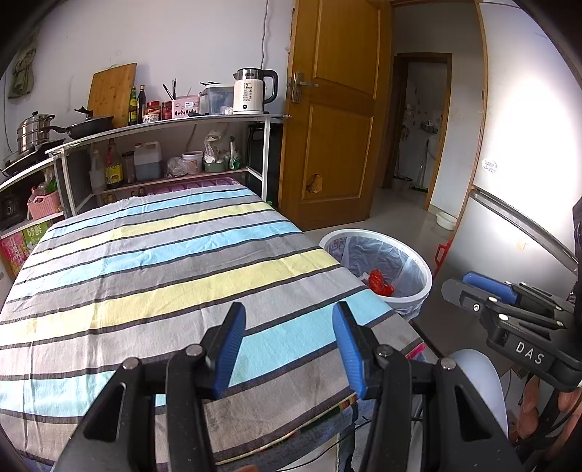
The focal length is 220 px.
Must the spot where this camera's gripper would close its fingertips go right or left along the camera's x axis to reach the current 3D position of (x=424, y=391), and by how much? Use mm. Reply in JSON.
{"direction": "right", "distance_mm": 54}

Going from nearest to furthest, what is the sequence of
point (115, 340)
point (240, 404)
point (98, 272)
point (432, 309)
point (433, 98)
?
point (240, 404) < point (115, 340) < point (98, 272) < point (432, 309) < point (433, 98)

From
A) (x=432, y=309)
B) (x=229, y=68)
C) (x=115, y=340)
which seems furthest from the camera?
(x=229, y=68)

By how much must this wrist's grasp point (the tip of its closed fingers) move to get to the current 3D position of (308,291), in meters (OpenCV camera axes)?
(0.025, 0.016, 0.133)

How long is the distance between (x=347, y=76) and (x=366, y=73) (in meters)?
0.186

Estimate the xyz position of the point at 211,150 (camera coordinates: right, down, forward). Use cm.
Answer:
(-42.8, -55.0, 111.0)

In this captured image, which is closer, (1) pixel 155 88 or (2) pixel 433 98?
(1) pixel 155 88

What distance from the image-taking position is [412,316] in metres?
0.344

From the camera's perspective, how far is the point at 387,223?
1.785 metres

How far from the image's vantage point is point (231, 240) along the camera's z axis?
0.345 m

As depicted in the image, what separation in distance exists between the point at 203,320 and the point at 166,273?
10.0cm

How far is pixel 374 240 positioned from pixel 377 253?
0.036m

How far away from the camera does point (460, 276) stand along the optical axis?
0.596 meters

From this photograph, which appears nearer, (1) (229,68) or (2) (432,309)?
(2) (432,309)

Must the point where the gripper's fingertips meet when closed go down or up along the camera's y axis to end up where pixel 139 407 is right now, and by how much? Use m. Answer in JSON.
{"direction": "down", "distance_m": 0.017}

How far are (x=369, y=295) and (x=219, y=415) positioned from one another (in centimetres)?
21.8

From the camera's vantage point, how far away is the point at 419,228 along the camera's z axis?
178.5 centimetres

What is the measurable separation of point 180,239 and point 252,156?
1.087m

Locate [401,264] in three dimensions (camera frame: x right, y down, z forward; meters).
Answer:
(0.271, 0.037, 0.483)

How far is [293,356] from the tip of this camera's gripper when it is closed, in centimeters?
8.3

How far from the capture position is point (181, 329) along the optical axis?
197 mm

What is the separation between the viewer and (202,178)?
49.22 inches

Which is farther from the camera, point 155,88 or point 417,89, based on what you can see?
point 417,89

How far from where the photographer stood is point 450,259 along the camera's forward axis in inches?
24.90

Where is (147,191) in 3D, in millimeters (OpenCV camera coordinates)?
(-825, -339, 1097)

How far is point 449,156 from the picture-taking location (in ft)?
5.928

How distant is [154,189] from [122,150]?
33.7 cm
